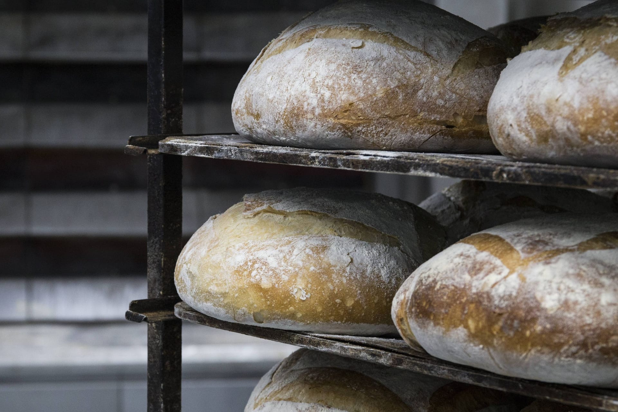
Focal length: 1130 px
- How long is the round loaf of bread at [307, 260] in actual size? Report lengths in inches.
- Probably 11.0in.
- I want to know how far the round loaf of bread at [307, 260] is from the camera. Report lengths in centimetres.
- Roughly 115.3cm.
